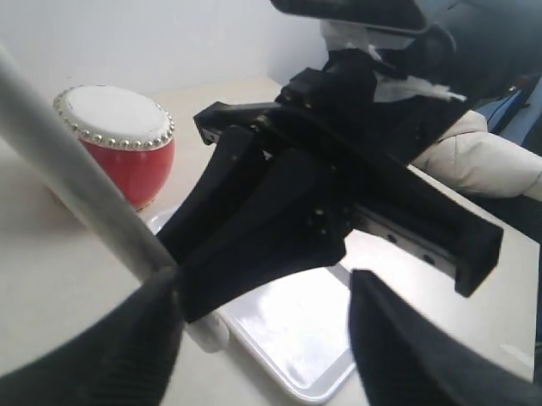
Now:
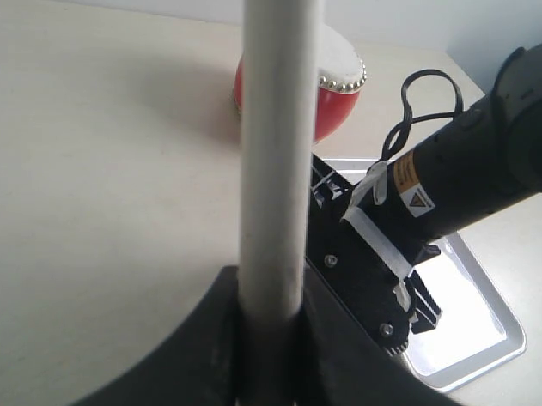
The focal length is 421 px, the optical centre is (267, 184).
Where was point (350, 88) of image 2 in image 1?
[159, 142]
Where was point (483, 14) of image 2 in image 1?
[283, 36]
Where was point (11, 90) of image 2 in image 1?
out of view
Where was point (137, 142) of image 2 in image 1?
out of view
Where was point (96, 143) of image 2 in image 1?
out of view
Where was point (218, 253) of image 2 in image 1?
hidden
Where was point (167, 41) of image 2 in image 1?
out of view
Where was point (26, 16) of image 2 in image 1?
out of view
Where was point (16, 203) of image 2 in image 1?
out of view
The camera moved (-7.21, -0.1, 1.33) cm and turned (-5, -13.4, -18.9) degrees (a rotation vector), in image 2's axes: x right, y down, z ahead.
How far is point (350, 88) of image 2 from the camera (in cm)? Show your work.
Same point in image 1: (159, 142)
Lens distortion: small
Corrected for the turn = (159, 142) rotated by (5, 13.4, 18.9) degrees = (282, 90)
Parallax in x = 282 - 350 = -68 px
Pixels from centre = 282 - 267 = 15 px
Depth = (focal length * move right - pixels from centre * move ahead) / parallax = (421 * (-7.21) - 15 * 1.33) / (-68) = (-3035.41 - 19.95) / (-68) = -3055.36 / (-68) = 44.9 cm
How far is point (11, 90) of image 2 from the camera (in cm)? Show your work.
Same point in image 1: out of view, so can't triangulate
Estimated depth ~ 37.0 cm
